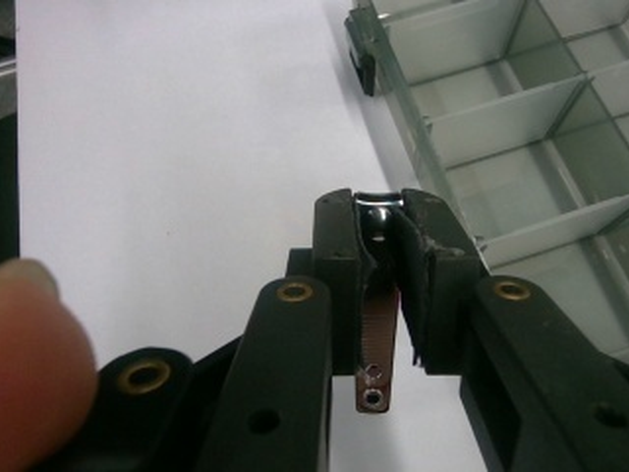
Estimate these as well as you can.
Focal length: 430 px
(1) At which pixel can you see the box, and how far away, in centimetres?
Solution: (567, 148), 17 cm
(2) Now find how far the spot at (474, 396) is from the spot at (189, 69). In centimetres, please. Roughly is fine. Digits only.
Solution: 21
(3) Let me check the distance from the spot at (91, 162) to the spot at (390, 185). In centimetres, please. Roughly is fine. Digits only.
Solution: 15
